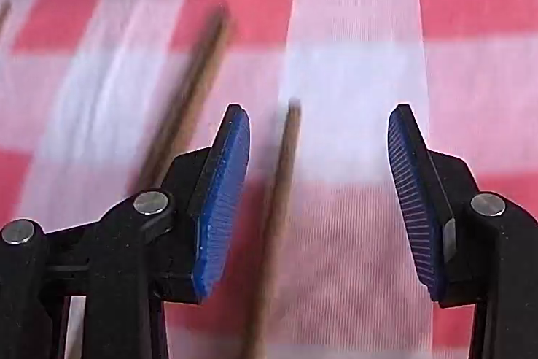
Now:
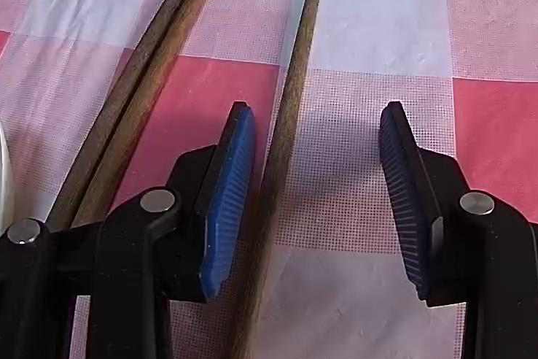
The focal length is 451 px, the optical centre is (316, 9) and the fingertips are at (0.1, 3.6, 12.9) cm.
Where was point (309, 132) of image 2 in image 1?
[295, 238]
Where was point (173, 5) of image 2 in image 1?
[170, 127]
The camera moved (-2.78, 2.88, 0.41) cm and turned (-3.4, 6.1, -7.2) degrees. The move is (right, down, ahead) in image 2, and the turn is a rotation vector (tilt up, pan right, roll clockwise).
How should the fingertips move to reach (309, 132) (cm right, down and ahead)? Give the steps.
Same point in image 1: (295, 238)
Lens distortion: large, but it has little effect on this depth
Without the rotation = (295, 238) rotated by (3.4, -6.1, 7.2) degrees = (221, 201)
Shift in x = 221 - 309 = -88 px
Pixels from centre = 221 - 316 = -95 px
Depth = (focal length * move right - pixels from centre * move ahead) / shift = (451 * (-2.78) - (-95) * 0.41) / (-88) = (-1253.78 - (-38.95)) / (-88) = -1214.83 / (-88) = 13.8 cm
Right of the camera = (x - centre x) * depth / focal length = (309 - 316) * 13.8 / 451 = -0.2 cm
Down from the camera = (y - centre y) * depth / focal length = (132 - 9) * 13.8 / 451 = 3.8 cm
From the fingertips = (right, down, depth) - fingertips = (-0.2, 3.8, 13.8) - (0.1, 3.6, 12.9) = (-0.3, 0.2, 0.9) cm
Between the fingers? maybe
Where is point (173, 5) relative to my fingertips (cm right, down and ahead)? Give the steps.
Same point in image 1: (170, 127)
Lens distortion: too large to triangulate
Depth: about 15.8 cm
Right of the camera: about -5.2 cm
Down from the camera: about -0.2 cm
From the fingertips = (right, down, depth) - fingertips = (-5.2, -0.2, 15.8) - (0.1, 3.6, 12.9) = (-5.3, -3.8, 2.9) cm
Between the fingers? no
